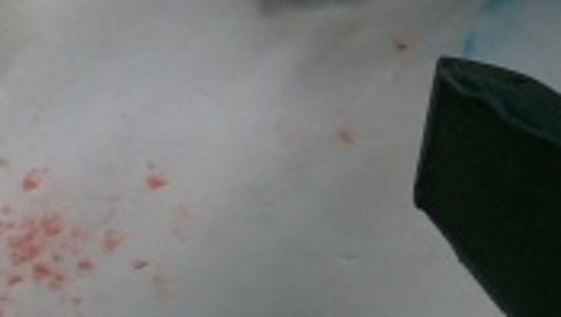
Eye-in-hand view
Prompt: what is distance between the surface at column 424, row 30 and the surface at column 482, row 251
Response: The distance is about 9.2 centimetres.

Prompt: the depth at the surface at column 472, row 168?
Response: Roughly 10.1 centimetres from the viewpoint.

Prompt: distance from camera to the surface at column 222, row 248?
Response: It's about 15.6 centimetres away.

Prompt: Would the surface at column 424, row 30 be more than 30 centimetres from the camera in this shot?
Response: nope

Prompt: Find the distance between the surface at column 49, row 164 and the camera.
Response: The camera is 17.0 centimetres from the surface at column 49, row 164.

